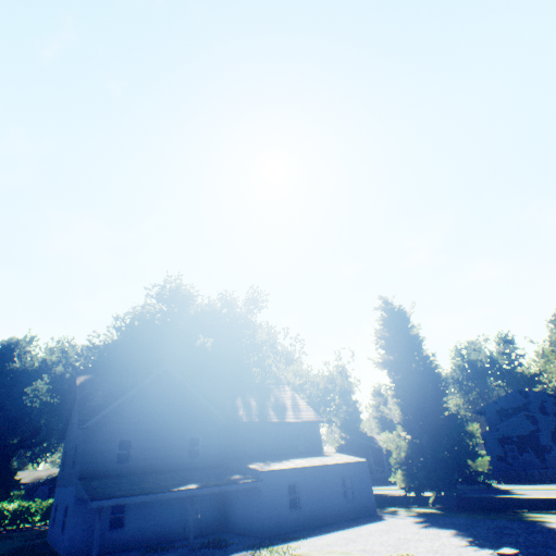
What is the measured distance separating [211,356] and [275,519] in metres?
20.8

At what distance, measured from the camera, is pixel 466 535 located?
17.8 meters

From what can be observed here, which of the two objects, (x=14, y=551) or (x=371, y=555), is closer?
(x=371, y=555)

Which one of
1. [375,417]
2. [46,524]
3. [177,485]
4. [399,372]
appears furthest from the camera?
[375,417]

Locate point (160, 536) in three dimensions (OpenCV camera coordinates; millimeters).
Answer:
(-7593, 16762, 22485)

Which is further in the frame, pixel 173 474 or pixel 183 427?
pixel 183 427

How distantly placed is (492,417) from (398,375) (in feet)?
101

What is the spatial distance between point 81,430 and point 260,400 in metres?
15.4

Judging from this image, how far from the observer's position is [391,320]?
30.8 metres

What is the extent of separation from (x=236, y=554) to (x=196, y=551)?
9.60 ft

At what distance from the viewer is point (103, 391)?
26.7m

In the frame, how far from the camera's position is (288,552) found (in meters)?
17.2

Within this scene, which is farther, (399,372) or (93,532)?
(399,372)

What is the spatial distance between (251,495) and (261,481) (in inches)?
54.7

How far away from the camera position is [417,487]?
26066mm

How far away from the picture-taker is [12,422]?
5680 cm

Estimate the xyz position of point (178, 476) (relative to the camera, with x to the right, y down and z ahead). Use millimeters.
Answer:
(-6459, 12963, 22617)

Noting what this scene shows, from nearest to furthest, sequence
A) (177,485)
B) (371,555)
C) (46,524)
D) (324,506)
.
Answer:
1. (371,555)
2. (177,485)
3. (324,506)
4. (46,524)

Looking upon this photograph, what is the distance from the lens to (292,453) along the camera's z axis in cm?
3011

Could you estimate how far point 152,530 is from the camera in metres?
22.4

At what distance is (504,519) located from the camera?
20.8m

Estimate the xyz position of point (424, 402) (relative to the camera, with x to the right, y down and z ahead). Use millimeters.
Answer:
(11063, 9587, 27268)

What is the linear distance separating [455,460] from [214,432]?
56.4ft
